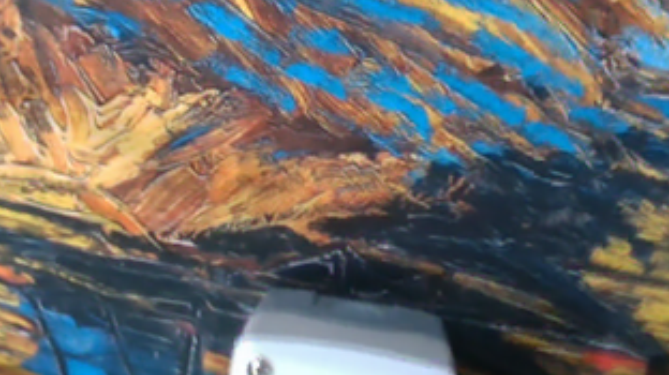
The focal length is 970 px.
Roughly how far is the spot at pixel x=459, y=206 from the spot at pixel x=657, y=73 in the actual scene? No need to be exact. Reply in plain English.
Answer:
9 cm
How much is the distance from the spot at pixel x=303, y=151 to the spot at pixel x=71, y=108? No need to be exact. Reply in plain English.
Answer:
Approximately 9 cm.
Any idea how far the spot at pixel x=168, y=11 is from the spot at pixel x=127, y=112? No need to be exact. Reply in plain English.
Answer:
That's roughly 4 cm.
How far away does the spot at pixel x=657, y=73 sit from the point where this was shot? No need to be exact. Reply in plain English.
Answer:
Depth: 35 cm.
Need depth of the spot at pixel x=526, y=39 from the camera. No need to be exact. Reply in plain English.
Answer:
Roughly 35 cm from the viewpoint.
